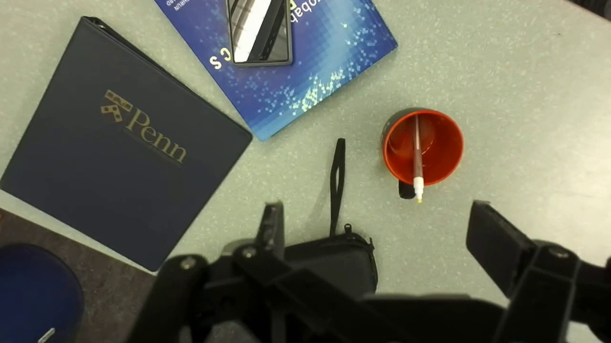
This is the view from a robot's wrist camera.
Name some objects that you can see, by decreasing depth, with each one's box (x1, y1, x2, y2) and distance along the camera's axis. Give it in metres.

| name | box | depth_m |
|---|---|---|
| blue stool | [0, 244, 84, 343] | 1.391 |
| dark blue binder | [0, 17, 252, 270] | 0.505 |
| black zippered pouch | [284, 138, 378, 298] | 0.486 |
| red and black mug | [381, 108, 464, 186] | 0.441 |
| blue book | [155, 0, 397, 141] | 0.421 |
| smartphone | [227, 0, 293, 66] | 0.420 |

